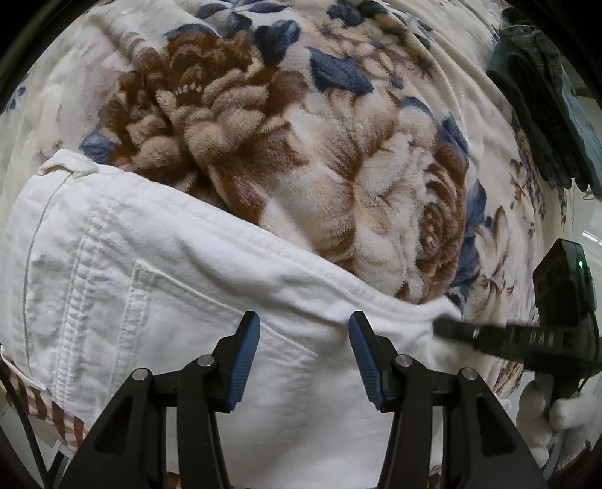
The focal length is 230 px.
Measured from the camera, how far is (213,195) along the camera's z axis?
0.443 ft

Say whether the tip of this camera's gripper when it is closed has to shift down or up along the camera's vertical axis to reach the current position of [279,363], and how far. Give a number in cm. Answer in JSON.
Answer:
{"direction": "down", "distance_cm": 3.5}

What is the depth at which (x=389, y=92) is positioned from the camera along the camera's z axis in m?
0.148

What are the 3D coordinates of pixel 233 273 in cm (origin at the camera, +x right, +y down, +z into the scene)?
(-3.4, 1.1, 11.7)

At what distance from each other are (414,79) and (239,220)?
20.2 centimetres

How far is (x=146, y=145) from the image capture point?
11.8 centimetres

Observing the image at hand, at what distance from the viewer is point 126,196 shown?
102mm

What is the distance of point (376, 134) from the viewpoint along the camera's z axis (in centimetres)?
14.7

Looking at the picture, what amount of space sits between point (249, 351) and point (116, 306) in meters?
0.087

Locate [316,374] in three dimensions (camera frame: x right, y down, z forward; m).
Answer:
(0.012, 0.084, 0.146)

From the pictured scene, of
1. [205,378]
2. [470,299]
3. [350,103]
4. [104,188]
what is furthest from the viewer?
[470,299]

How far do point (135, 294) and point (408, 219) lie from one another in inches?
7.56

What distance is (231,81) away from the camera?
0.397ft

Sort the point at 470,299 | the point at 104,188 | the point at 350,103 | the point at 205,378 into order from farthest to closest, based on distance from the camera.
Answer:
the point at 470,299 > the point at 350,103 > the point at 104,188 > the point at 205,378

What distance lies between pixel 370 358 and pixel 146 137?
0.589 ft

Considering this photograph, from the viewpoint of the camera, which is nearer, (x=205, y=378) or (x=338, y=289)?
(x=205, y=378)

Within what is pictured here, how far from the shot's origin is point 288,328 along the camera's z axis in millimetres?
133

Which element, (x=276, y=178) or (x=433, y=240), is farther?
(x=433, y=240)

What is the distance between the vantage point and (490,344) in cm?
13.4

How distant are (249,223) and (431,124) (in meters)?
0.181

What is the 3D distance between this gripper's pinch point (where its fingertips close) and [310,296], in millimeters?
12

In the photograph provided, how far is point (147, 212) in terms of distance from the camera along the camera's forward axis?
0.347 feet

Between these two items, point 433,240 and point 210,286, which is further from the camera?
point 433,240

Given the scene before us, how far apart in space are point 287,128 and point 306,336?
13.1 cm

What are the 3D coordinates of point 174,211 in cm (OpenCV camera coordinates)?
(-6.7, -2.2, 11.2)

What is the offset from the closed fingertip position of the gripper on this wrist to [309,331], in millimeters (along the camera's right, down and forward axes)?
(6, 13, 5)

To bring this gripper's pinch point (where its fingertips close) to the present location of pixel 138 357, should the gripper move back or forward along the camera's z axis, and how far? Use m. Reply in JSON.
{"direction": "back", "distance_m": 0.025}
